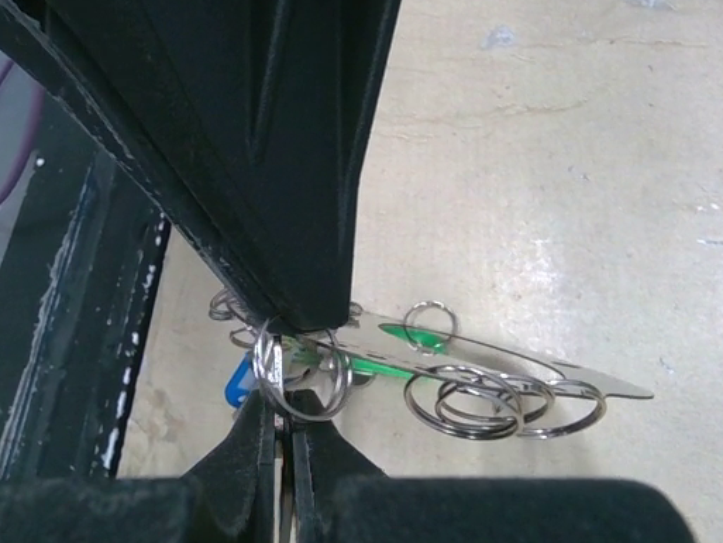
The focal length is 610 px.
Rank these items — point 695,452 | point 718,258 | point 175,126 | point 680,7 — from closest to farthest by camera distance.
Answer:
point 175,126 → point 695,452 → point 718,258 → point 680,7

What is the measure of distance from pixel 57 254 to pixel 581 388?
28.7 cm

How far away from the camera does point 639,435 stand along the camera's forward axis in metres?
0.24

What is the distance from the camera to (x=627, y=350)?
25.2 centimetres

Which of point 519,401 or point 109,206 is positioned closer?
point 519,401

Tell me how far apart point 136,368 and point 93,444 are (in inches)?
1.67

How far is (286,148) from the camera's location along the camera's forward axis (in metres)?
0.10

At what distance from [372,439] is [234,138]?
0.625ft

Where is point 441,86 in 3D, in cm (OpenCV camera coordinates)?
(4.2, -9.8, 33.2)

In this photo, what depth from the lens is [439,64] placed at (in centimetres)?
33.9

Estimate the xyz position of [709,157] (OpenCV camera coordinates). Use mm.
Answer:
(148, -49, 278)

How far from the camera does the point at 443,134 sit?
1.043 ft

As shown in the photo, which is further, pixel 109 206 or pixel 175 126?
pixel 109 206

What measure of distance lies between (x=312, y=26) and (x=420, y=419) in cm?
19.0

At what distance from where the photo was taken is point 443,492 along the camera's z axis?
0.114ft

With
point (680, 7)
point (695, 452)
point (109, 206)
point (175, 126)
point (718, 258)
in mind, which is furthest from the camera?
point (109, 206)

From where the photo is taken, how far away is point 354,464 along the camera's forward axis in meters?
0.09

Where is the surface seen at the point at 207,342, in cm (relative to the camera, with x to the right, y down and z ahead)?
(-7.8, 3.6, 30.2)

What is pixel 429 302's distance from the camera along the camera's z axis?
0.28 m

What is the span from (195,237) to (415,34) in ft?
0.92

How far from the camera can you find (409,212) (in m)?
0.30

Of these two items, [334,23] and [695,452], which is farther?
[695,452]

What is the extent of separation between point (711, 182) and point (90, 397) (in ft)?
1.00
